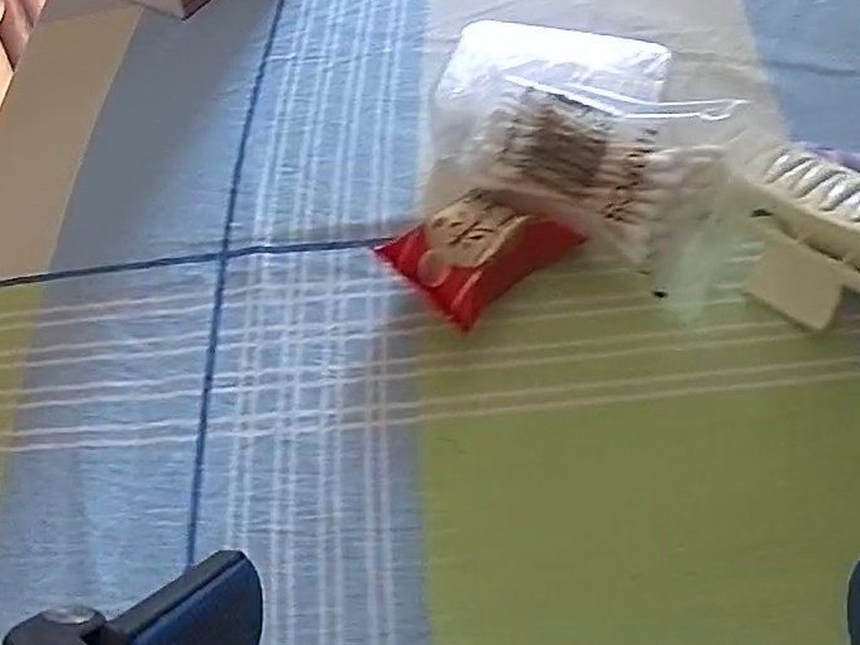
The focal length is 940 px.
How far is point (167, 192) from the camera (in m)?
0.35
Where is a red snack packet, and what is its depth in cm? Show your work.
Position in the image: (464, 256)
Edges: (449, 205), (511, 286)
Size in pixels = √((511 − 449)² + (286 − 205)²) = 102 px
True size ≈ 3.4 cm
Depth = focal length × true size / size in pixels = 940 × 3.4 / 102 = 31.3 cm
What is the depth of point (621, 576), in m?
0.27
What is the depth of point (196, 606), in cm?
11.8
